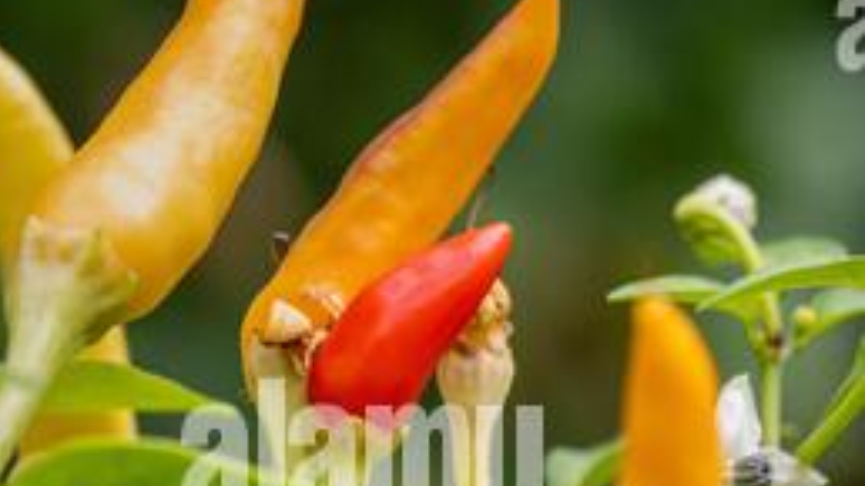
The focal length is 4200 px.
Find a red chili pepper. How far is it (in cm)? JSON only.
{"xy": [407, 323], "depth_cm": 45.2}
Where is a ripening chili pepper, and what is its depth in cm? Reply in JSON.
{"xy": [152, 165], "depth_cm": 45.7}
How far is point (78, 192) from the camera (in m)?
0.46
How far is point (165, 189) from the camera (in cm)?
45.8
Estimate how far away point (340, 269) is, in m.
0.47
